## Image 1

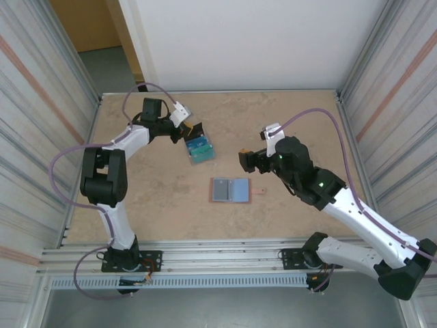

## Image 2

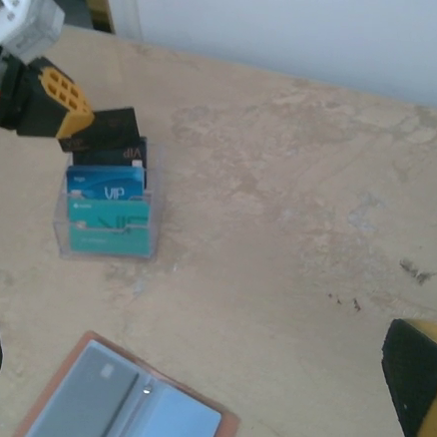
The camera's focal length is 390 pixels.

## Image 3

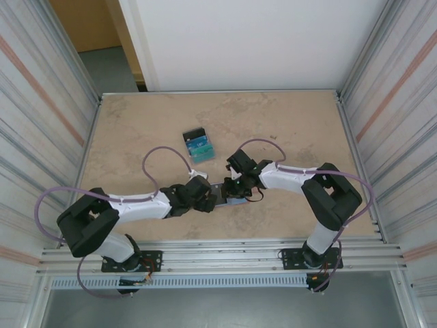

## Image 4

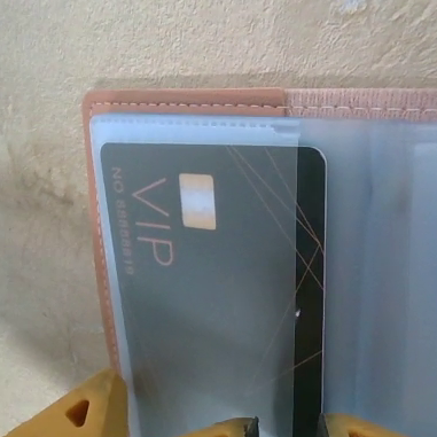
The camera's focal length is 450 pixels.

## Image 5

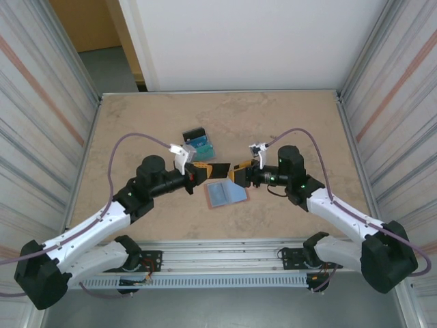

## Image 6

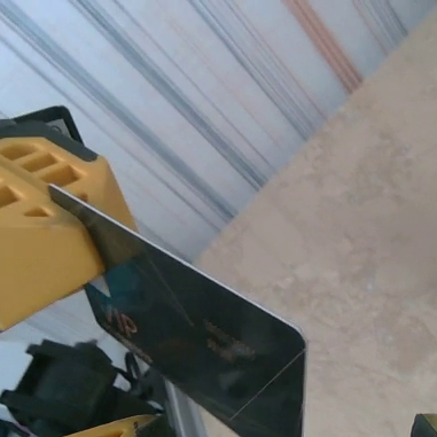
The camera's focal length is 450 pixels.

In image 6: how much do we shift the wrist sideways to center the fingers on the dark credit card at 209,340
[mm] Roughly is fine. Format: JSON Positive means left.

{"left_mm": 18}

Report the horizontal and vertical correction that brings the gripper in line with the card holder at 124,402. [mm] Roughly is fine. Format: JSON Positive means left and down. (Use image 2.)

{"left_mm": 55, "down_mm": 235}

